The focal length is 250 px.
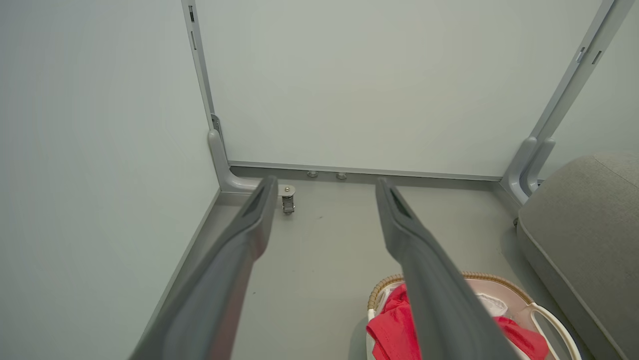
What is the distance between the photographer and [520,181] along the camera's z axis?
0.738 meters

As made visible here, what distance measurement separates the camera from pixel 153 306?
0.385 m

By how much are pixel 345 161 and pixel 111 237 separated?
0.567m

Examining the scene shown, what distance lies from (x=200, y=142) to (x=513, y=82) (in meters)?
0.761

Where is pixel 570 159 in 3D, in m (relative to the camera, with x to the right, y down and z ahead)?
(0.781, -0.040, 0.721)

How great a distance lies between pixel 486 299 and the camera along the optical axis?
425 millimetres

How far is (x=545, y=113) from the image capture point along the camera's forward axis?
2.112 feet

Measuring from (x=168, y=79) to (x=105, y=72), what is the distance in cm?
12.1

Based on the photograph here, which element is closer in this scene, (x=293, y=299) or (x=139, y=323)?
(x=139, y=323)

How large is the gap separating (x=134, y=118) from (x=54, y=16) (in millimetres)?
136

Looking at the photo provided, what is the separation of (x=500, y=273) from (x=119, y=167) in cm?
77.3

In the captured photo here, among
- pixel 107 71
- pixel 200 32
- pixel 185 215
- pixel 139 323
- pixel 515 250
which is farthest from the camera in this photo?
pixel 515 250

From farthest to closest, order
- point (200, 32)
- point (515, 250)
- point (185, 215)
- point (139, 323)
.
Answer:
point (515, 250) → point (200, 32) → point (185, 215) → point (139, 323)

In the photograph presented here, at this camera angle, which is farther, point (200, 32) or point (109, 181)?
point (200, 32)

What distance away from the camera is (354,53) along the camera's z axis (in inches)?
21.82

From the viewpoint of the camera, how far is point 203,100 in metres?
0.505

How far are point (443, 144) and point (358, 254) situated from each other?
400 mm

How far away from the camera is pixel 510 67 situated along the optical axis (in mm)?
575

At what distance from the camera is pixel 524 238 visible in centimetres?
55.0

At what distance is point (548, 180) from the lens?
1.702 ft

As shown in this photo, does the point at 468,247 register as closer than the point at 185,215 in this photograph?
No

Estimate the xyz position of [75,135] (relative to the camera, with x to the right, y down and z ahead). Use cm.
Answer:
(-25.1, -3.8, 24.0)

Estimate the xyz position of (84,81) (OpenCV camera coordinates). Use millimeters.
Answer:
(-246, -96, 244)
